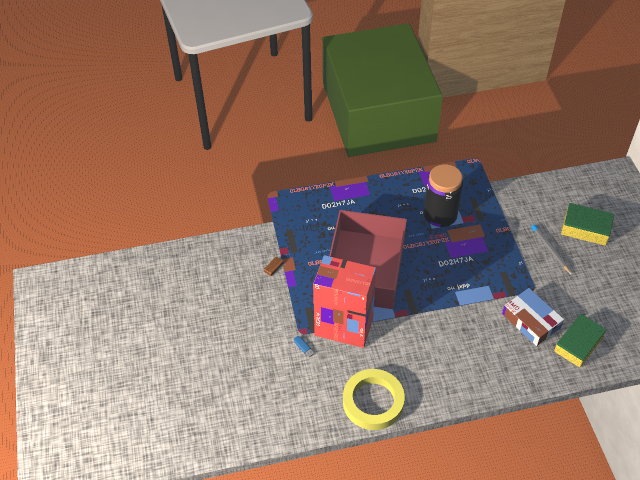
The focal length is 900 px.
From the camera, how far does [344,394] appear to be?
1623 millimetres

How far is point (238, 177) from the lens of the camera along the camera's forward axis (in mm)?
3090

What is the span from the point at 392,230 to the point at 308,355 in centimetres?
32.9

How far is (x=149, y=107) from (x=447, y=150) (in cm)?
109.4

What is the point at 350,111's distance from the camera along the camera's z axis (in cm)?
296.4

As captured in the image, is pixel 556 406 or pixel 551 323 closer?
pixel 551 323

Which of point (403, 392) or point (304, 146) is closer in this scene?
point (403, 392)

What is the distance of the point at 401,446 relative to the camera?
2476 millimetres

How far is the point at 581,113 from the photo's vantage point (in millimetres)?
3259

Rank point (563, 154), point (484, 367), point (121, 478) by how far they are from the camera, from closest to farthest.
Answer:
point (121, 478), point (484, 367), point (563, 154)

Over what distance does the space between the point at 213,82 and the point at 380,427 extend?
2.071 meters

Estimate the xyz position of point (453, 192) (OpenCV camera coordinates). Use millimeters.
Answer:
(266, -95, 1800)

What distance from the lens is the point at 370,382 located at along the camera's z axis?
1.659 metres

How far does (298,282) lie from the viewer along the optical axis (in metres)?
1.803

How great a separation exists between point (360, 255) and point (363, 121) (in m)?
1.253

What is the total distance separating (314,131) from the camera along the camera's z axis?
3.220 meters

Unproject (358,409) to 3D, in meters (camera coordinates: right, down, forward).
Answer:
(0.068, 0.301, 1.604)

